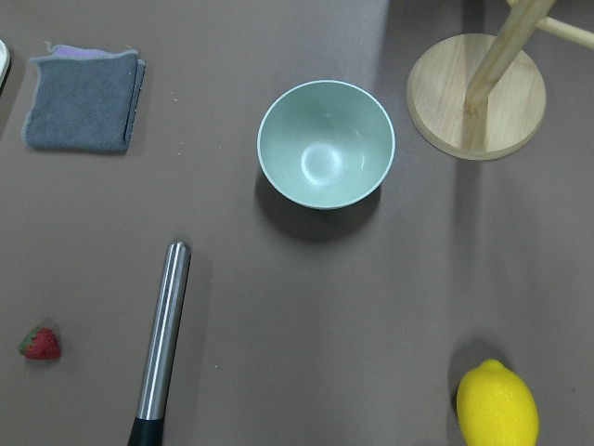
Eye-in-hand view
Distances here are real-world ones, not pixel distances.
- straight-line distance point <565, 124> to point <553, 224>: 4.5 inches.
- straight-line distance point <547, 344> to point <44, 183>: 22.0 inches.
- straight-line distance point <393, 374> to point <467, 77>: 12.9 inches.
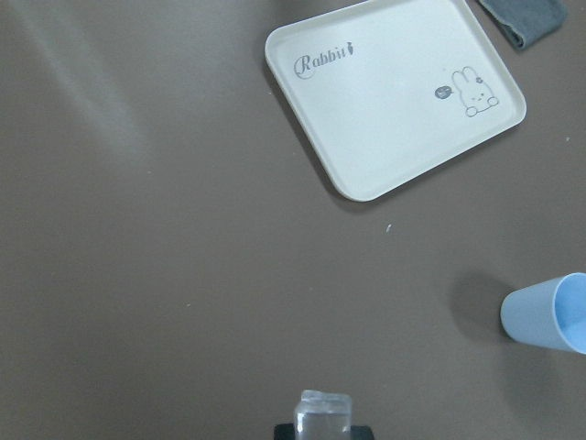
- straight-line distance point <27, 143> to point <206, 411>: 11.4 inches.
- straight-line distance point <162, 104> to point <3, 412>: 11.8 inches.
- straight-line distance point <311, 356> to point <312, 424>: 8.7 inches.
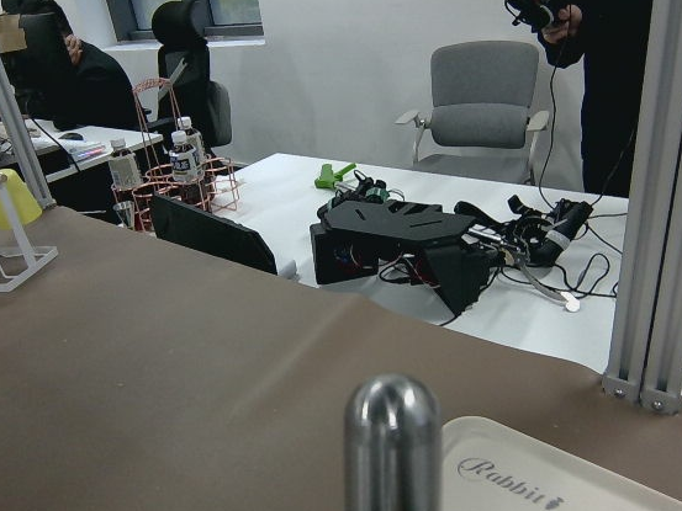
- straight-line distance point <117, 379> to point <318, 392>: 9.7 inches.
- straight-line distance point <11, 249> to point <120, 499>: 27.2 inches.
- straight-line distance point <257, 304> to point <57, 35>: 56.6 inches.
